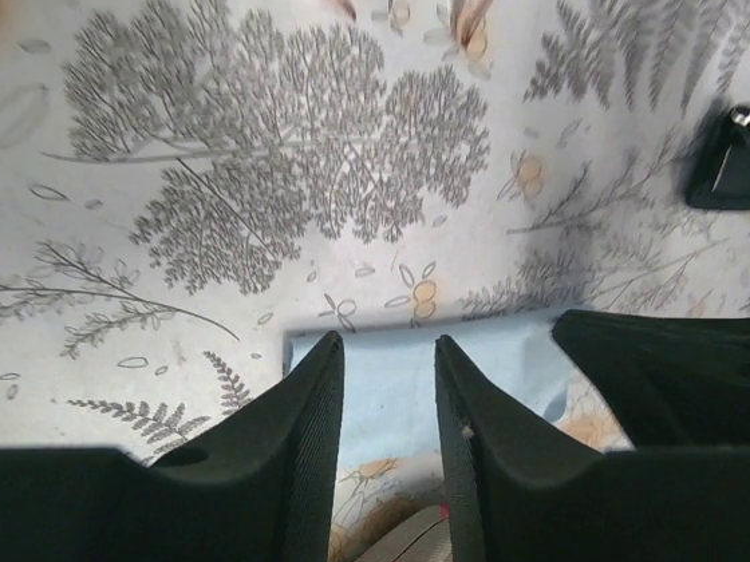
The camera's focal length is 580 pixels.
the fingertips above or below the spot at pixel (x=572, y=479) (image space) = Above.
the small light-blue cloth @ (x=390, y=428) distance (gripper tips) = 10.3 cm.
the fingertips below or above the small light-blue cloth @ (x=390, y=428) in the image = Above.
